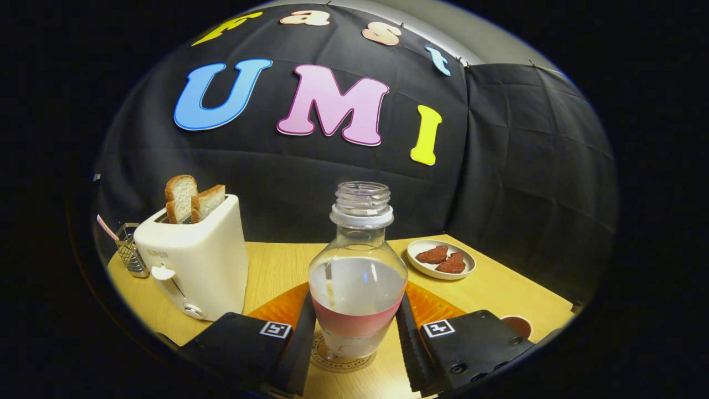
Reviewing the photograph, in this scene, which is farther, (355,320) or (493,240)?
(493,240)

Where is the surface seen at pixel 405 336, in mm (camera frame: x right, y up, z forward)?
(24, -76, 68)

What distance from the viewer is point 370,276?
0.276 ft

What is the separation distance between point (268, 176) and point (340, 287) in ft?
1.524

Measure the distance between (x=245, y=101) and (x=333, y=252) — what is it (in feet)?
1.789

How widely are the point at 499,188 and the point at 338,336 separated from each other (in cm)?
103.2

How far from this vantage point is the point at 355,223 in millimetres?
82

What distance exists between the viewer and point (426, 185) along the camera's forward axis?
2.521ft

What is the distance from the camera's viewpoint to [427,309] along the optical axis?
0.276 ft

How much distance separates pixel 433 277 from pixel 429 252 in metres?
0.095

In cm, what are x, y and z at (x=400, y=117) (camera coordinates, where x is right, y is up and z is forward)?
(15.6, 39.5, 60.5)

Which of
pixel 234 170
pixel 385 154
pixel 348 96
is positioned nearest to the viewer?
pixel 234 170

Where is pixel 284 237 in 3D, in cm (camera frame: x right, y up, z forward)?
(-23.0, -10.7, 52.0)

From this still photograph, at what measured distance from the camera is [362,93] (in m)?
0.506

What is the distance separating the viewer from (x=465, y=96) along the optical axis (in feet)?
2.605

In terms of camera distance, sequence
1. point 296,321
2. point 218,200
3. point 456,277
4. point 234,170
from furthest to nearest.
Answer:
point 234,170, point 456,277, point 218,200, point 296,321

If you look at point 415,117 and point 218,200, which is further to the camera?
point 415,117

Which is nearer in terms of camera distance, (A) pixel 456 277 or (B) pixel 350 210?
(B) pixel 350 210

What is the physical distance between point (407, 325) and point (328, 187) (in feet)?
1.670

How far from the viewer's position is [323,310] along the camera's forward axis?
86mm

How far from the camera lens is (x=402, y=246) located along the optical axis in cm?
52.1

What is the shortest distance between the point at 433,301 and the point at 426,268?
302mm

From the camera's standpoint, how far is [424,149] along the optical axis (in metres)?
0.705
